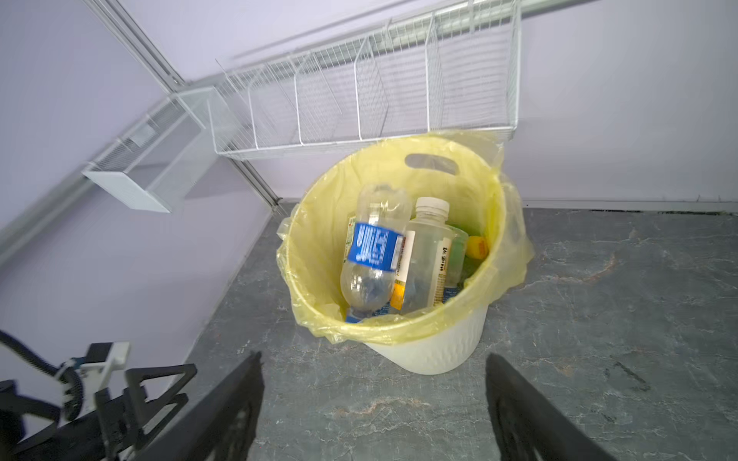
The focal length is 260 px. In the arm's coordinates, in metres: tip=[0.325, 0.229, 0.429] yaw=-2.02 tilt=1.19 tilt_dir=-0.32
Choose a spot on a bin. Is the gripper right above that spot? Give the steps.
Bin: pixel (447, 165)
Where the gripper would land: (458, 434)
Gap right in the picture ≈ 0.063 m (measured parallel to the ground, though from here the point appears left of the landing spot)
Gap up in the picture ≈ 0.276 m
Picture right, in the arm's axes = (cos(yaw), sin(yaw)) = (cos(-2.02), sin(-2.02)) = (-0.434, -0.901)
Picture up, in the arm's axes = (-sin(yaw), cos(yaw)) = (0.901, -0.434)
Move = gap right × picture right + gap up × picture up = 0.063 × (-0.434, -0.901) + 0.276 × (0.901, -0.434) = (0.221, -0.177) m
Goal = tip + move = (0.325, 0.229) + (0.221, -0.177) = (0.546, 0.052) m
Distance to move = √(0.221² + (-0.177)²) = 0.283 m
Lined up (within 0.02 m)? 0.283 ≥ 0.02, so no
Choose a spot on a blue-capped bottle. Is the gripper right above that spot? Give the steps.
Blue-capped bottle: pixel (385, 205)
Where the gripper would land: (458, 434)
Gap right in the picture ≈ -0.018 m
Gap up in the picture ≈ 0.180 m
Picture right, in the arm's axes = (cos(yaw), sin(yaw)) = (cos(-2.02), sin(-2.02)) = (-0.434, -0.901)
Picture up, in the arm's axes = (-sin(yaw), cos(yaw)) = (0.901, -0.434)
Move = gap right × picture right + gap up × picture up = -0.018 × (-0.434, -0.901) + 0.180 × (0.901, -0.434) = (0.170, -0.062) m
Goal = tip + move = (0.325, 0.229) + (0.170, -0.062) = (0.495, 0.167) m
Distance to move = √(0.170² + (-0.062)²) = 0.181 m
Lined up (within 0.02 m)? 0.181 ≥ 0.02, so no
